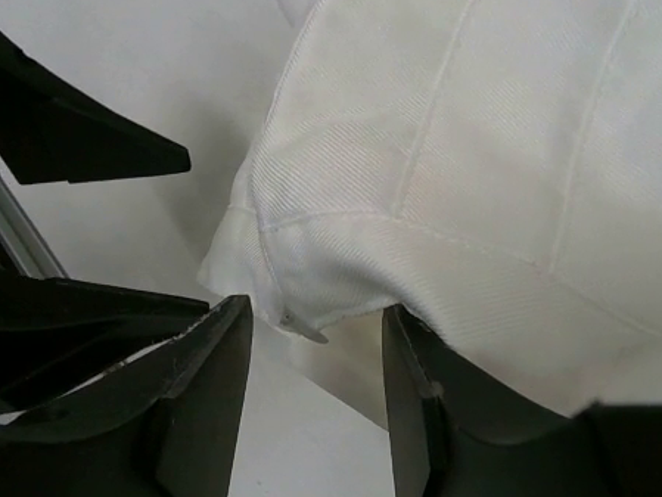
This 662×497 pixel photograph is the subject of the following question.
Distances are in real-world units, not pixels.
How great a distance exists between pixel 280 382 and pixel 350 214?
0.670ft

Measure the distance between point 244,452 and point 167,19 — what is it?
26.7 centimetres

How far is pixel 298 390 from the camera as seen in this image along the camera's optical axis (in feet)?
1.03

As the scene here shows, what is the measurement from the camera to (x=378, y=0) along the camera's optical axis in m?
0.17

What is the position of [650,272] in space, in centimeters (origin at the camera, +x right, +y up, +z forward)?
(9.5, -0.7, 16.8)

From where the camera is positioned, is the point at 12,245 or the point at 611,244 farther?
the point at 12,245

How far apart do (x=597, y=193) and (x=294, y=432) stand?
8.46 inches

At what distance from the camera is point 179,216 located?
1.193ft

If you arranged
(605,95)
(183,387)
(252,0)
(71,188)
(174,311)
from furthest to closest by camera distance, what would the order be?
(71,188) > (252,0) > (174,311) > (605,95) > (183,387)

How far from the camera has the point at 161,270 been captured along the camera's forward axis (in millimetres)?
380

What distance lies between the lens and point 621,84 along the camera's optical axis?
16.7 cm

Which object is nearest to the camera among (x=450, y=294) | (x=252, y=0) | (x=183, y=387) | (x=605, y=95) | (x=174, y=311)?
(x=183, y=387)

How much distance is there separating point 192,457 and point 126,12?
0.35 metres

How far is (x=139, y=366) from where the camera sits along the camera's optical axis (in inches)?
3.95

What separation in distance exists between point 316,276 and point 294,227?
0.01m

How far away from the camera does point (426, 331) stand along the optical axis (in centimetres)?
12.1

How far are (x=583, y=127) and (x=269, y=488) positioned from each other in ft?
0.87

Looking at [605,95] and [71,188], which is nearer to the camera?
[605,95]

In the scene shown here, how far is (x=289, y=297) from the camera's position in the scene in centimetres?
14.2

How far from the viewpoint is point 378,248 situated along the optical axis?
0.13 metres

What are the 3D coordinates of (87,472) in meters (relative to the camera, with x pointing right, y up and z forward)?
(-0.026, -0.024, 0.062)

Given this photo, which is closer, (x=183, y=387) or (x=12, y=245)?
(x=183, y=387)

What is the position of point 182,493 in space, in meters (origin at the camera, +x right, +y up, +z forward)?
(-0.025, -0.042, 0.098)
